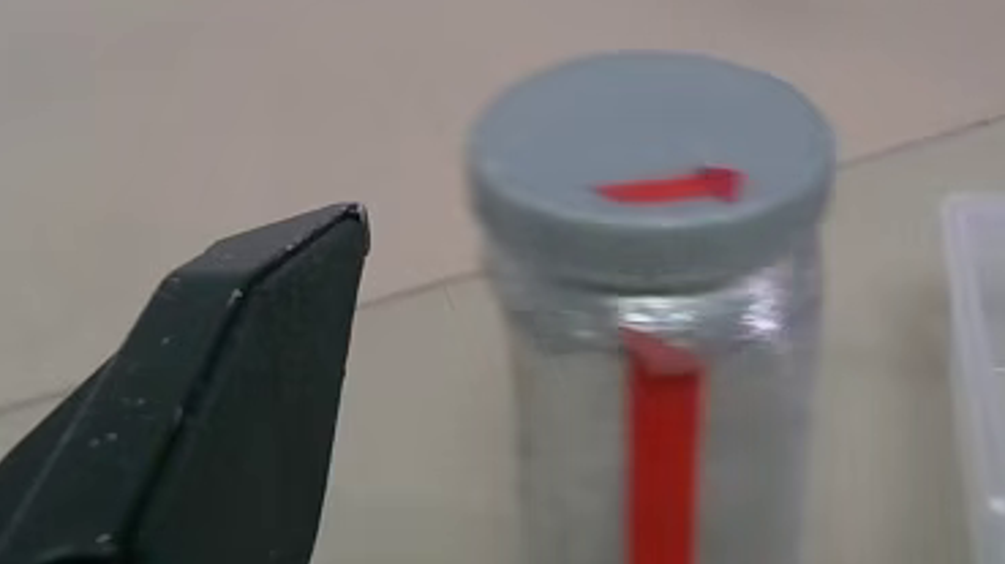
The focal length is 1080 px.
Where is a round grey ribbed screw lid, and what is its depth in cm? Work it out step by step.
Pixel: (646, 173)
Endpoints: (469, 171), (832, 171)
Span in pixels = 832 − 469 = 363 px
True span ≈ 4.8 cm
Distance from the camera = focal length × true span / span in pixels = 1080 × 4.8 / 363 = 14.3 cm
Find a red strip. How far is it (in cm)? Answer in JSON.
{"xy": [663, 371], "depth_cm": 14.4}
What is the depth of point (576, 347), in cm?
14.6
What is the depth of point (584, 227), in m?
0.137
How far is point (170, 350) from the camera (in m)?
0.070
